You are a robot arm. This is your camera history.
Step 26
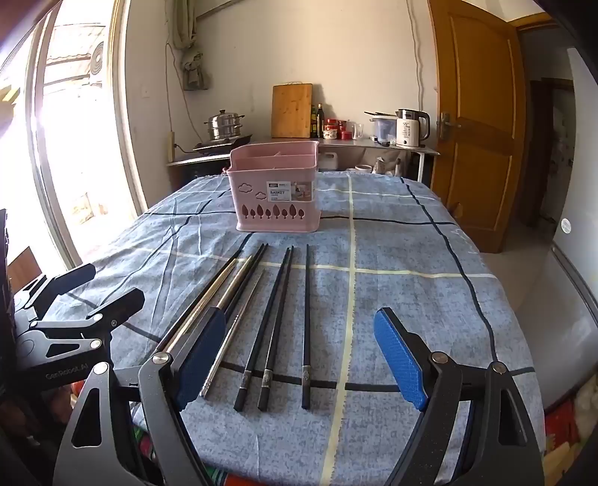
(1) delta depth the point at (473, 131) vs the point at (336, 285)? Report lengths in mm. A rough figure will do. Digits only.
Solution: 736
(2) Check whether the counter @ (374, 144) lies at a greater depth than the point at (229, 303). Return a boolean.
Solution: True
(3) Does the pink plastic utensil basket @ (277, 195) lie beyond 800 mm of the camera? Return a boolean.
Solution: False
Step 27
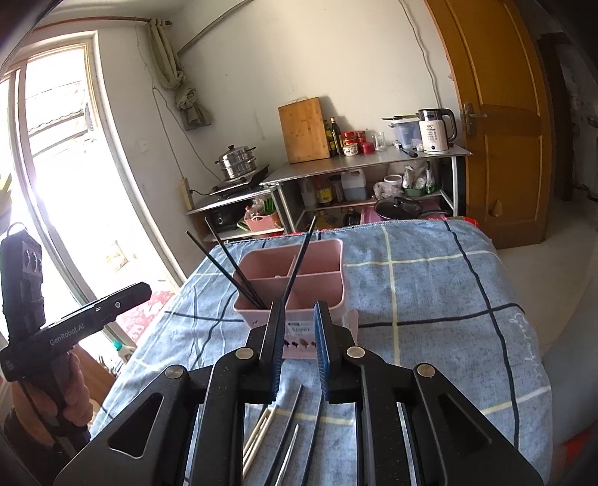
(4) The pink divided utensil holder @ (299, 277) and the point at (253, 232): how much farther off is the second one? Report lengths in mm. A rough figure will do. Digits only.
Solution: 1231
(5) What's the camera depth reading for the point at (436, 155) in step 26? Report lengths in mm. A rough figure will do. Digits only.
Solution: 1187
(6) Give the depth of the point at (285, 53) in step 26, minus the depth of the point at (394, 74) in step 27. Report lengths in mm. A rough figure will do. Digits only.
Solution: 199
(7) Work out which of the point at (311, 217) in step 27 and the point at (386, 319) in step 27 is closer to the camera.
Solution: point at (386, 319) in step 27
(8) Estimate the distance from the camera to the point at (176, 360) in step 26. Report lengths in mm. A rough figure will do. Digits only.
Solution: 68
